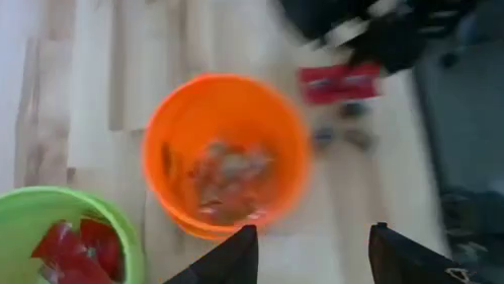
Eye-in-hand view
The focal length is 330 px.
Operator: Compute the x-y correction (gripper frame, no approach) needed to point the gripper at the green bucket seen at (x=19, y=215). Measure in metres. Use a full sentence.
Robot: To line the gripper up with the green bucket seen at (x=19, y=215) in its own frame, it should move 0.243 metres to the left and 0.069 metres down.
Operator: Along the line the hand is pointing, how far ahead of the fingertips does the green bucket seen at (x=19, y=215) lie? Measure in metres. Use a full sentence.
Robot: Measured along the approach axis, the fingertips are short of the green bucket seen at (x=19, y=215) by 0.159 metres.
